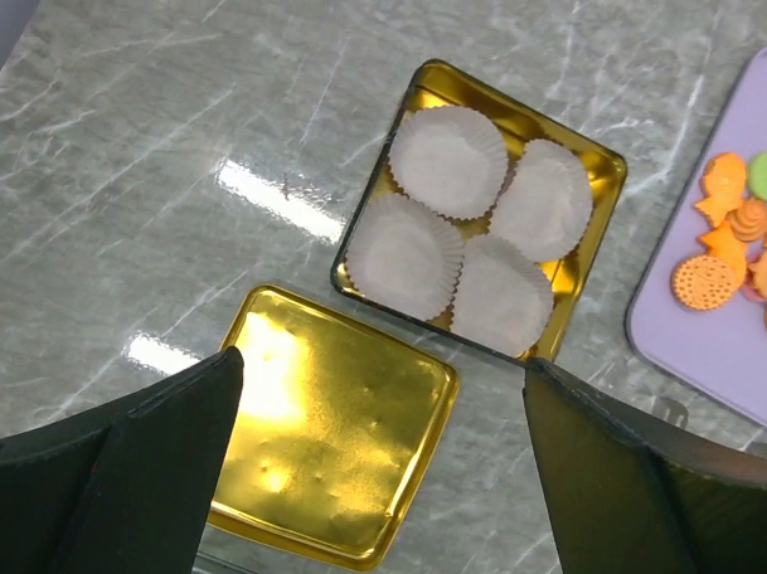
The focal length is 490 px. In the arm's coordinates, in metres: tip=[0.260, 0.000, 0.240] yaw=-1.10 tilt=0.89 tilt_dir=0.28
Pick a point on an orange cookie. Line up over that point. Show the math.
Orange cookie: at (703, 283)
Where the gripper would land: (325, 325)
Gap right in the image ≈ 0.313 m
Gap up in the image ≈ 0.038 m
Image right, in the arm's axes = (cos(yaw), sin(yaw)) = (cos(-1.10), sin(-1.10)) = (0.454, -0.891)
Image up, in the arm's axes = (-sin(yaw), cos(yaw)) = (0.891, 0.454)
Move = gap right × image right + gap up × image up = 0.313 × (0.454, -0.891) + 0.038 × (0.891, 0.454) = (0.176, -0.262) m
New position = tip + move = (0.260, 0.000) + (0.176, -0.262) = (0.436, -0.262) m
Length of the move = √(0.176² + (-0.262)²) = 0.316 m
Lined up before the move (within 0.02 m)? 0.316 ≥ 0.02, so no
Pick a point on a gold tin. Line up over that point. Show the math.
Gold tin: at (345, 405)
Where the gripper would land: (325, 325)
Gap right in the image ≈ 0.017 m
Gap up in the image ≈ -0.061 m
Image right, in the arm's axes = (cos(yaw), sin(yaw)) = (cos(-1.10), sin(-1.10)) = (0.454, -0.891)
Image up, in the arm's axes = (-sin(yaw), cos(yaw)) = (0.891, 0.454)
Move = gap right × image right + gap up × image up = 0.017 × (0.454, -0.891) + (-0.061) × (0.891, 0.454) = (-0.047, -0.043) m
New position = tip + move = (0.260, 0.000) + (-0.047, -0.043) = (0.213, -0.043) m
Length of the move = √((-0.047)² + (-0.043)²) = 0.064 m
Lined up before the move (within 0.02 m)? 0.064 ≥ 0.02, so no
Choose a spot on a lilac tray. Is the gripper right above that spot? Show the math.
Lilac tray: at (721, 351)
Where the gripper would land: (325, 325)
Gap right in the image ≈ 0.353 m
Gap up in the image ≈ -0.023 m
Image right, in the arm's axes = (cos(yaw), sin(yaw)) = (cos(-1.10), sin(-1.10)) = (0.454, -0.891)
Image up, in the arm's axes = (-sin(yaw), cos(yaw)) = (0.891, 0.454)
Move = gap right × image right + gap up × image up = 0.353 × (0.454, -0.891) + (-0.023) × (0.891, 0.454) = (0.140, -0.325) m
New position = tip + move = (0.260, 0.000) + (0.140, -0.325) = (0.400, -0.325) m
Length of the move = √(0.140² + (-0.325)²) = 0.354 m
Lined up (within 0.02 m)? 0.354 ≥ 0.02, so no
